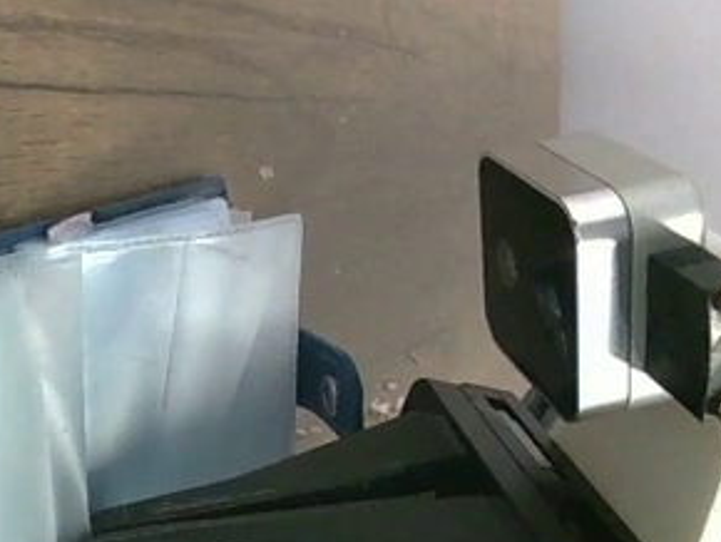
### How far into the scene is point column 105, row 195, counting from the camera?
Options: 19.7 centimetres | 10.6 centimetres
19.7 centimetres

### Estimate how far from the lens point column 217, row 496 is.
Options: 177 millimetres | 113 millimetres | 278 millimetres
177 millimetres

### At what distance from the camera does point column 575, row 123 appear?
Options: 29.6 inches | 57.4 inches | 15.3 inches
29.6 inches

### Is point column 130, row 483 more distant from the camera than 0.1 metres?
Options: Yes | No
Yes

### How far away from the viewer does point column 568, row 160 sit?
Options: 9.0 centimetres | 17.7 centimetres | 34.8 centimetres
17.7 centimetres

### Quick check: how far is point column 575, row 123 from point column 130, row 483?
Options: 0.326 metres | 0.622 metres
0.622 metres

